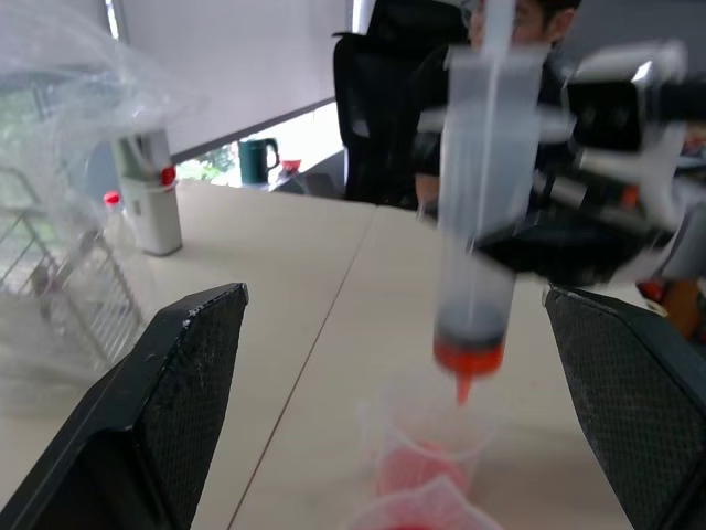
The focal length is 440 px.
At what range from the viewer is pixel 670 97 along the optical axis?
0.19m

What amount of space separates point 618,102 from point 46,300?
1.143 ft

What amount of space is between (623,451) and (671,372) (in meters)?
0.02

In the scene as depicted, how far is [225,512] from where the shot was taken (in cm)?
29.0

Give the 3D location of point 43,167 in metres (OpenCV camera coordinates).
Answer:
(-0.211, -0.070, 0.294)

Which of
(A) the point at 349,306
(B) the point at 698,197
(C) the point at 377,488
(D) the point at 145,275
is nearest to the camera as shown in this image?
(B) the point at 698,197

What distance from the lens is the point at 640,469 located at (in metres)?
0.07

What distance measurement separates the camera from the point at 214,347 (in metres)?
0.08

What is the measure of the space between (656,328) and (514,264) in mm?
118

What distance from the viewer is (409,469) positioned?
0.28 m

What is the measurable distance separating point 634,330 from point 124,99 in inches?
12.99

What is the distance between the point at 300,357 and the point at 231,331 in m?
0.34

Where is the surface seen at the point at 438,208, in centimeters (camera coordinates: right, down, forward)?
(3.9, -2.7, 19.7)

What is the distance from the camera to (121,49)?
290 millimetres

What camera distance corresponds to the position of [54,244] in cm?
29.2

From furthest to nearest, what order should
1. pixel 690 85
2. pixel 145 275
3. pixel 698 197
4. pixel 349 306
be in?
pixel 349 306 > pixel 145 275 > pixel 698 197 > pixel 690 85

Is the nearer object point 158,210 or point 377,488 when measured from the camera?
point 377,488

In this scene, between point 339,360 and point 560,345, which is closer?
point 560,345

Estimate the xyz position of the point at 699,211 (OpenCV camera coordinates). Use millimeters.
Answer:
(197, -33, 243)

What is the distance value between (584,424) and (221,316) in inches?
2.93

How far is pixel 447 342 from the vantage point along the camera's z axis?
22.5 centimetres

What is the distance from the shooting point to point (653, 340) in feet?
0.22

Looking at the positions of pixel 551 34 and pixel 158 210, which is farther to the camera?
pixel 551 34
